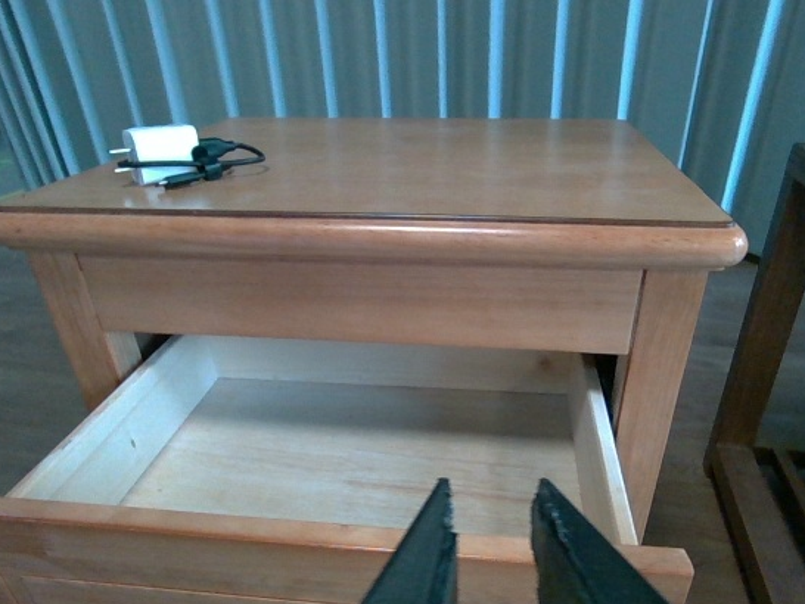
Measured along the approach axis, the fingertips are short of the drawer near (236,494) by 24.7 centimeters.
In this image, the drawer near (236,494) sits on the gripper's left.
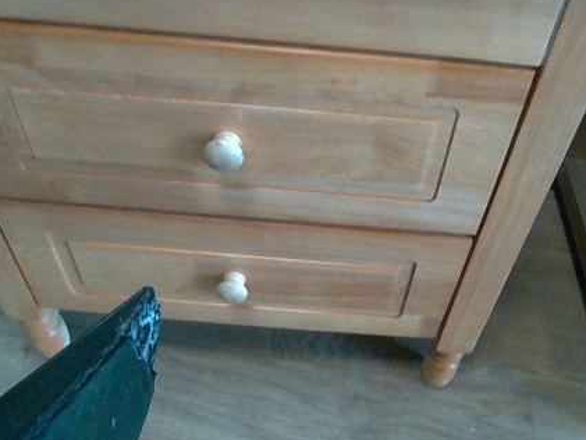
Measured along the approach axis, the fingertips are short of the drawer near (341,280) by 28.3 centimeters.
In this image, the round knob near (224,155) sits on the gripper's left.
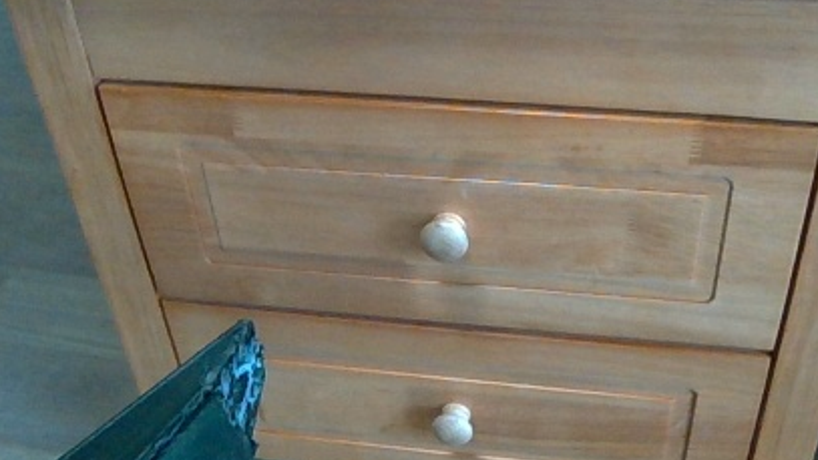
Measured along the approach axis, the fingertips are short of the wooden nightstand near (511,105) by 27.7 centimeters.
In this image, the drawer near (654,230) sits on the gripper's right.
